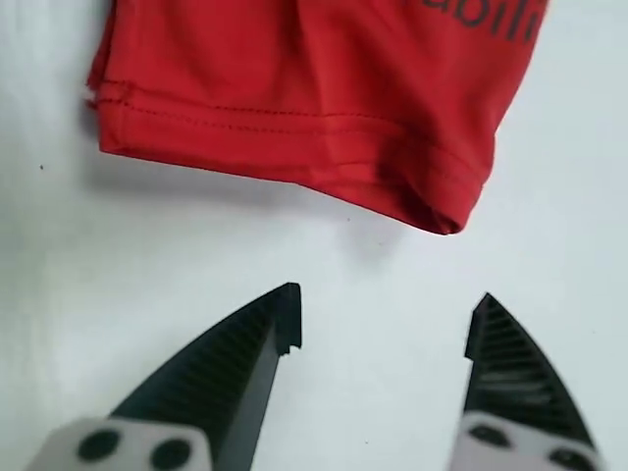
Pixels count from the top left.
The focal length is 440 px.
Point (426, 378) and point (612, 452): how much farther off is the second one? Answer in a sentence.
The camera's distance to point (612, 452) is greater than its distance to point (426, 378) by 4.2 centimetres.
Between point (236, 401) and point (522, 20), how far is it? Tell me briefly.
Straight-line distance, point (522, 20) to point (236, 401): 14.7 centimetres.
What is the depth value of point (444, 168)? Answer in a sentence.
Measured from the camera, point (444, 168) is 14.3 centimetres away.
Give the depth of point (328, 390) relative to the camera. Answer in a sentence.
In this image, the depth of point (328, 390) is roughly 19.1 centimetres.
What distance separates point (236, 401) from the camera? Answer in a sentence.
Point (236, 401) sits 8.7 centimetres from the camera.
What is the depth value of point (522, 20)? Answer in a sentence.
In this image, the depth of point (522, 20) is roughly 14.8 centimetres.
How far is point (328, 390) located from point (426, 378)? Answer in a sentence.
The real-world distance between point (328, 390) and point (426, 378) is approximately 4.7 centimetres.
